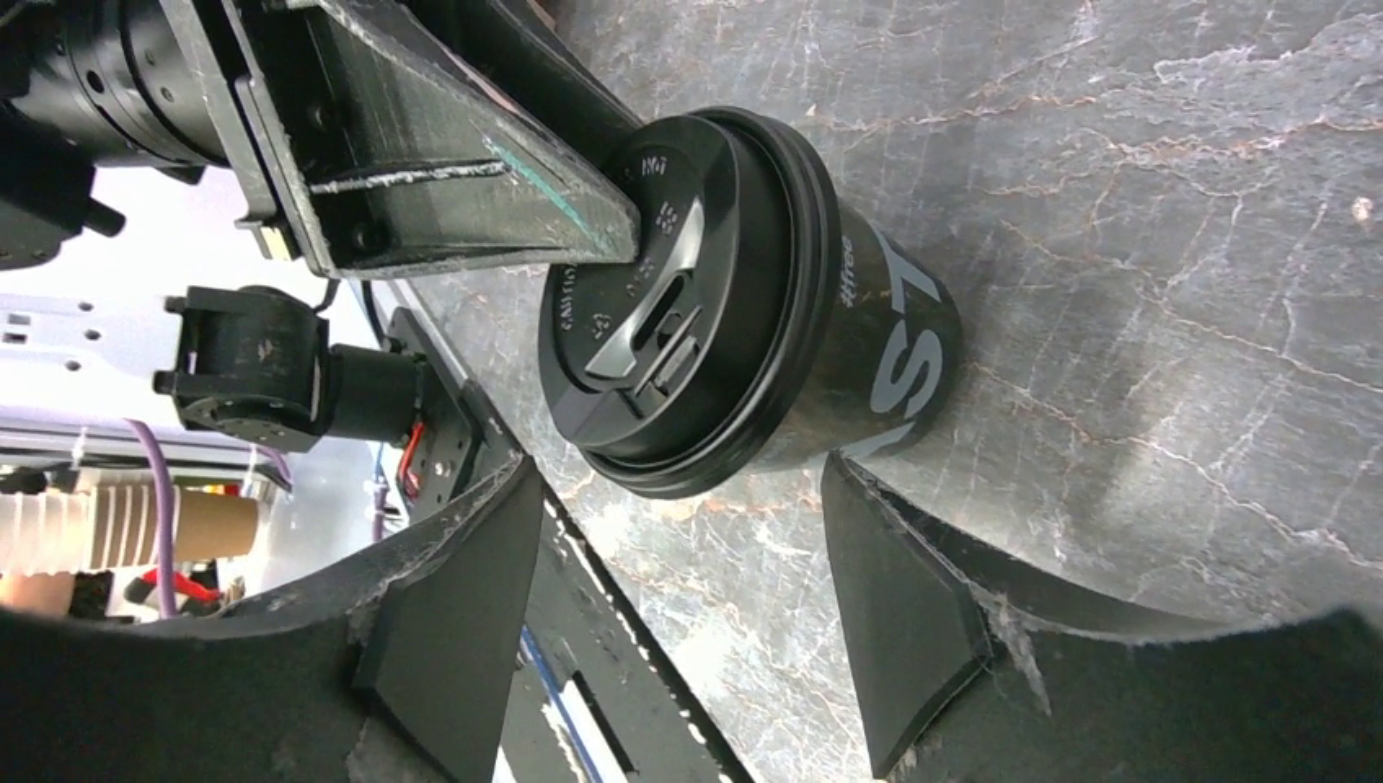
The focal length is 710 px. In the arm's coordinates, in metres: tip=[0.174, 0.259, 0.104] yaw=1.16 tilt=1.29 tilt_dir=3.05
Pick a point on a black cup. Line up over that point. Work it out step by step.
Black cup: at (741, 354)
Going straight down, the gripper lands at: (680, 473)
Gap right in the picture ~ 0.023 m
Gap up in the picture ~ 0.020 m
Picture right, in the arm's axes = (cos(yaw), sin(yaw)) = (cos(1.16), sin(1.16)) = (0.399, 0.917)
Picture up, in the arm's axes = (-sin(yaw), cos(yaw)) = (-0.917, 0.399)
Move = gap right * picture right + gap up * picture up = 0.023 * (0.399, 0.917) + 0.020 * (-0.917, 0.399) = (-0.009, 0.029) m
Goal = tip + move = (0.174, 0.259) + (-0.009, 0.029) = (0.165, 0.288) m
Distance to move = sqrt((-0.009)**2 + 0.029**2) = 0.030 m
Lined up before moving (within 0.02 m)? 0.030 >= 0.02, so no
